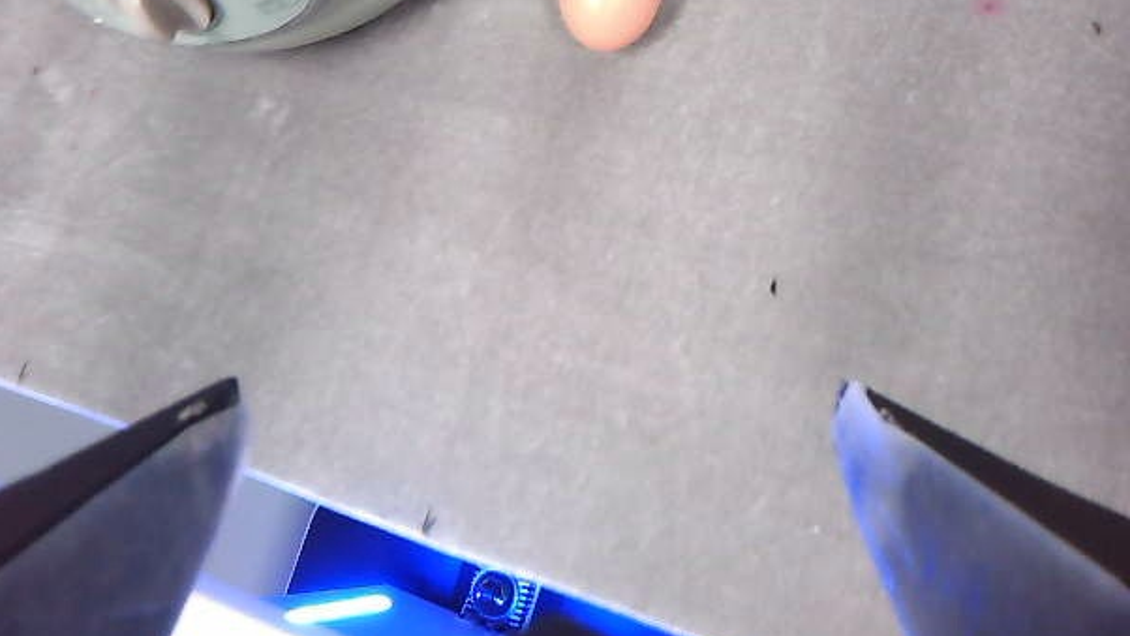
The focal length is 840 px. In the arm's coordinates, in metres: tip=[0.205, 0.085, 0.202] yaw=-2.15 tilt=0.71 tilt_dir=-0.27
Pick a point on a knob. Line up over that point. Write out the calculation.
Knob: pixel (160, 4)
Spot straight below the gripper: (672, 458)
Gap right in the picture: about -0.172 m
Gap up in the picture: about 0.159 m
Picture right, in the arm's axes = (cos(yaw), sin(yaw)) = (cos(-2.15), sin(-2.15)) = (-0.547, -0.837)
Picture up, in the arm's axes = (-sin(yaw), cos(yaw)) = (0.837, -0.547)
Move = gap right * picture right + gap up * picture up = -0.172 * (-0.547, -0.837) + 0.159 * (0.837, -0.547) = (0.227, 0.057) m
Goal = tip + move = (0.205, 0.085) + (0.227, 0.057) = (0.432, 0.142) m
Length of the move = sqrt(0.227^2 + 0.057^2) = 0.234 m
Lined up before moving (within 0.02 m)? 0.234 >= 0.02, so no
